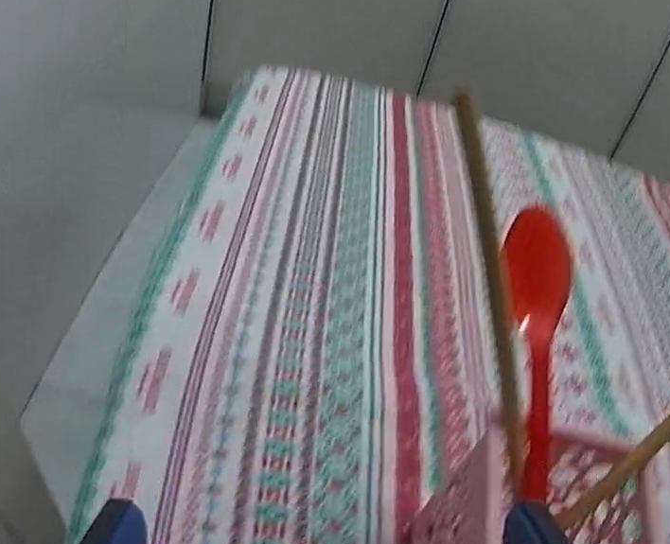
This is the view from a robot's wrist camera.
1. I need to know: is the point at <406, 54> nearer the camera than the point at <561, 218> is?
no
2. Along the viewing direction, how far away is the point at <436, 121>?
Depth: 55.8 cm.
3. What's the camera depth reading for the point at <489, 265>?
Its depth is about 16.4 cm.
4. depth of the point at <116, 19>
About 53.2 cm.
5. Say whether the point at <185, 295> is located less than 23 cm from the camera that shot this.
no
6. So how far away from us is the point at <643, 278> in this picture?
The camera is 45.6 cm from the point at <643, 278>.
